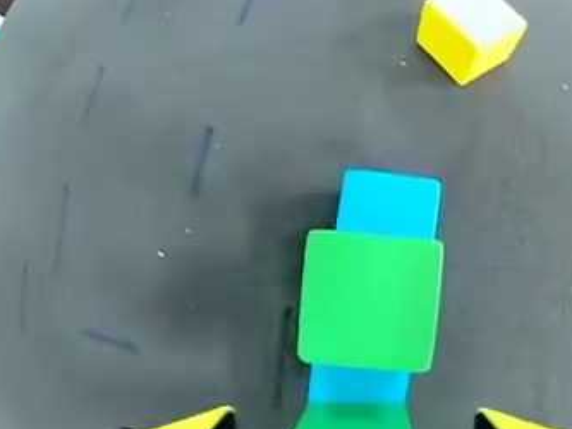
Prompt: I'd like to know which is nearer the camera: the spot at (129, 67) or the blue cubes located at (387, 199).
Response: the blue cubes located at (387, 199)

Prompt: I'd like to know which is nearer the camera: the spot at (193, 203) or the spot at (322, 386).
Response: the spot at (322, 386)

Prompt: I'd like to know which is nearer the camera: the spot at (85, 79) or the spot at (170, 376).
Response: the spot at (170, 376)

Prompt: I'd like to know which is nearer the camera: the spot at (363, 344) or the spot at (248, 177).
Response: the spot at (363, 344)

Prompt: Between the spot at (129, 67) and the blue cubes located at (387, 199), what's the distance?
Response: approximately 159 mm

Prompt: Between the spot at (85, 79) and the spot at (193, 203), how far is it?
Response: approximately 120 mm

